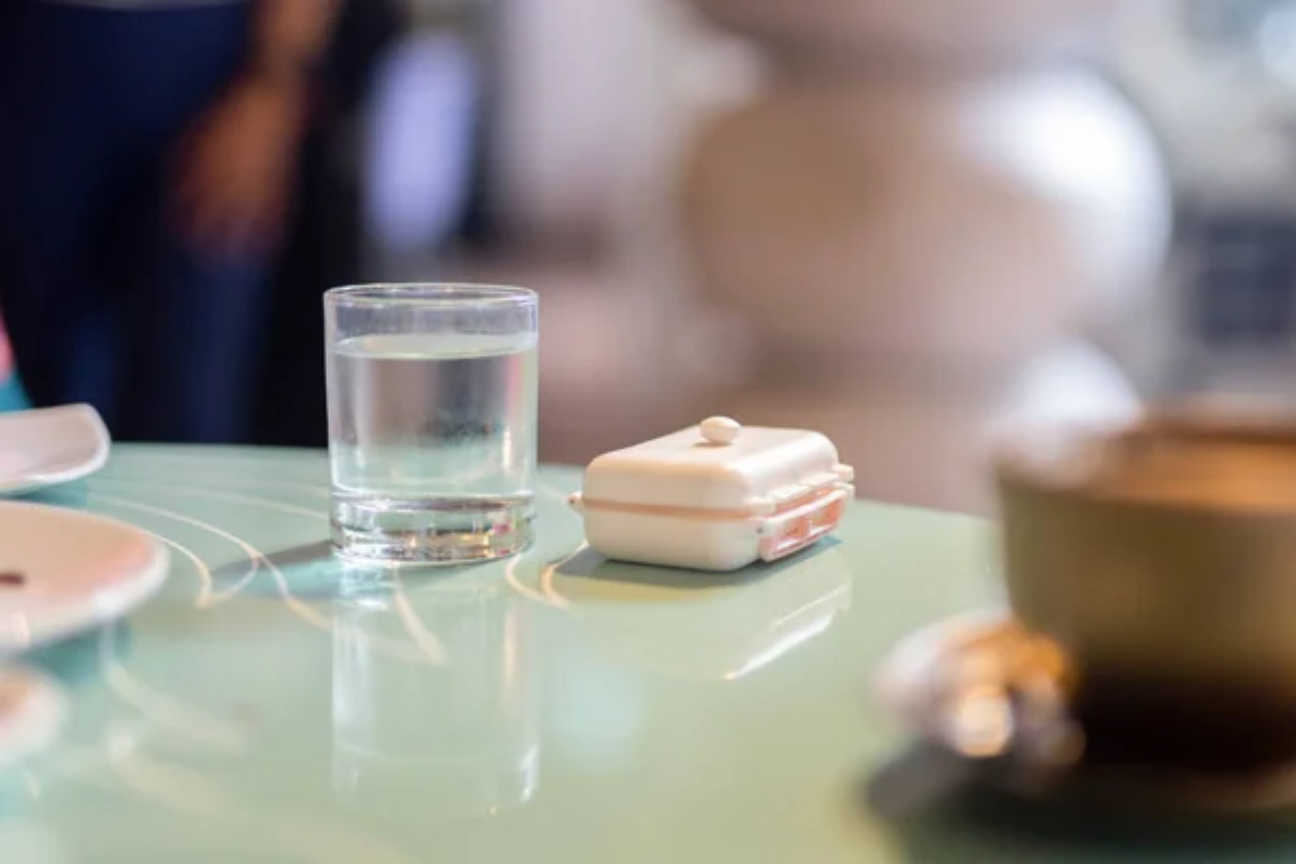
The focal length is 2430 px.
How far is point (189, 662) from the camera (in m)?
0.670
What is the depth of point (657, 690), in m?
0.649
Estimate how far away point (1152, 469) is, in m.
0.586
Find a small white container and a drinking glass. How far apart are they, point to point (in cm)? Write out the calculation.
Small white container: pixel (713, 497), depth ~ 74.7 cm
Drinking glass: pixel (430, 420), depth ~ 77.7 cm
Gap across the image ~ 9.3 cm
Depth gap = 77.7 - 74.7 = 3.0 cm
Distance = sqrt(gap across the image**2 + depth gap**2) = sqrt(9.3**2 + 3.0**2) = 9.8 cm
